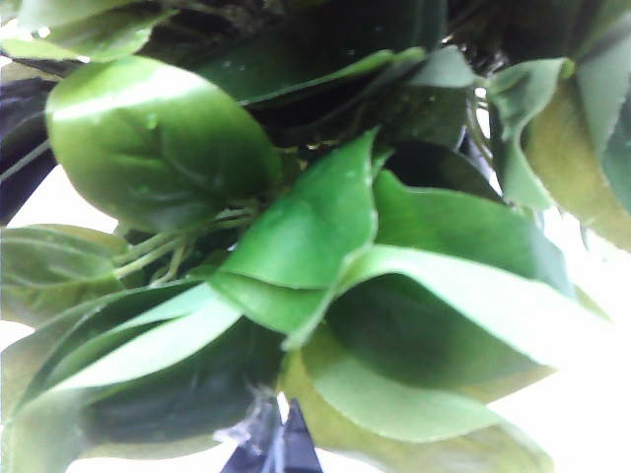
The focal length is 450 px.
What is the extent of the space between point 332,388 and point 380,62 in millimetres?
69

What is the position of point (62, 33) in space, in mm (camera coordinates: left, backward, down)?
(56, -96, -44)

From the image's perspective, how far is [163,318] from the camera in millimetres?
89

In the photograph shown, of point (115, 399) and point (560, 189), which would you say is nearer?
point (115, 399)

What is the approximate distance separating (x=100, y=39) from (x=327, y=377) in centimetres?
9.0

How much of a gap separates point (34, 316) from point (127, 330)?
1.19 inches

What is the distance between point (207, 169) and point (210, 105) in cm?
1.4

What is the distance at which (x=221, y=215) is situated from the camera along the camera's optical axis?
11.9 centimetres

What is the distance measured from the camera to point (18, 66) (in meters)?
0.164

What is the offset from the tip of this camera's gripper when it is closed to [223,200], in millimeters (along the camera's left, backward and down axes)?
(15, -13, -47)

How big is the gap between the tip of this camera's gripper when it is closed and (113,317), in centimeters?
4.1

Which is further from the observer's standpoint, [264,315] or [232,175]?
[232,175]

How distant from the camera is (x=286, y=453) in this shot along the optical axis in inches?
3.14

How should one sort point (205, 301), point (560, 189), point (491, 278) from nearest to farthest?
point (491, 278)
point (205, 301)
point (560, 189)

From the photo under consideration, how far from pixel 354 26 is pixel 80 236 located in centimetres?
8.0

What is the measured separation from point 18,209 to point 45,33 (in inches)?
3.21

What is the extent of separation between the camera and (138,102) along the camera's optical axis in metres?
0.090

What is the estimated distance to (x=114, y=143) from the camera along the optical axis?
91 mm

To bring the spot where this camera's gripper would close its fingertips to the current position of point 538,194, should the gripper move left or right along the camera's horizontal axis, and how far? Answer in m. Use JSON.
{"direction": "right", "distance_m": 0.054}

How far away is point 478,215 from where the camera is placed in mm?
75

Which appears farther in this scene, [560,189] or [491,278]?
[560,189]

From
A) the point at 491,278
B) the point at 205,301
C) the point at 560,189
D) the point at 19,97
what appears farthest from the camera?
the point at 19,97

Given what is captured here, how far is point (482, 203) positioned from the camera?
0.075m

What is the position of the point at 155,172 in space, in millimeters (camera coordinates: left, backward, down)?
(36, -96, -14)

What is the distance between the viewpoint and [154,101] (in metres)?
0.090

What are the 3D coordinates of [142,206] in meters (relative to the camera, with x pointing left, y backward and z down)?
(0.041, -0.101, -0.007)

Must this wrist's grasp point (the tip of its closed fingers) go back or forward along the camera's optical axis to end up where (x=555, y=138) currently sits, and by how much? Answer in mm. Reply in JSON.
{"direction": "forward", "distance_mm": 23}
